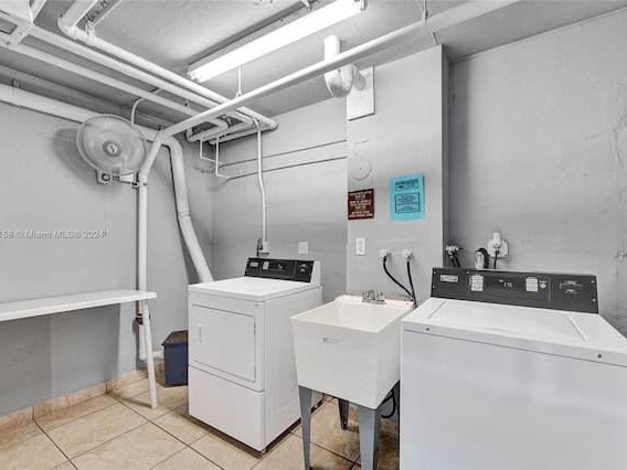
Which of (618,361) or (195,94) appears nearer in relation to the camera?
(618,361)

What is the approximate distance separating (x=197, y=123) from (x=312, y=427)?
243 centimetres

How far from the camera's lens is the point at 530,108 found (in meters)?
1.77

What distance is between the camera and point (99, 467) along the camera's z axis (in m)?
1.75

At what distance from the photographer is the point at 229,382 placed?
76.5 inches

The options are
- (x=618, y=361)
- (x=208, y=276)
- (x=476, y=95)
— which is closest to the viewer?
(x=618, y=361)

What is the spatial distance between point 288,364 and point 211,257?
6.41 ft

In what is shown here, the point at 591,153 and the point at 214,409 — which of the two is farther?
the point at 214,409

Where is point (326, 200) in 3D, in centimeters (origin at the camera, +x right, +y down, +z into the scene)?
(11, -31, 267)

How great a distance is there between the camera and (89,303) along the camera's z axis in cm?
208

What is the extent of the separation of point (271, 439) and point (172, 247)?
2.10 m

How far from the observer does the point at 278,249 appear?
9.76 feet

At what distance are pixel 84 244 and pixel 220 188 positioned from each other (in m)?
1.41

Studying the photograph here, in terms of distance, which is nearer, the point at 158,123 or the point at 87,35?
the point at 87,35

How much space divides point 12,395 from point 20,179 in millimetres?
1538

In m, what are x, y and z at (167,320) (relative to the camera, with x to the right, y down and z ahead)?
(-1.49, 0.87, 3.11)

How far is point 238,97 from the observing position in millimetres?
2072

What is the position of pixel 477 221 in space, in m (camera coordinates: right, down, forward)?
(1.04, -0.09, 1.92)

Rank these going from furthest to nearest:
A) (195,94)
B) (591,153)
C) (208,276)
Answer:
1. (208,276)
2. (195,94)
3. (591,153)

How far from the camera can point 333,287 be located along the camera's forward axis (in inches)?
104

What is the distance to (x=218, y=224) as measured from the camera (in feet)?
11.5

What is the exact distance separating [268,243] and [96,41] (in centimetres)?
192

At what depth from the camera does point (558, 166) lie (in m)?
1.69
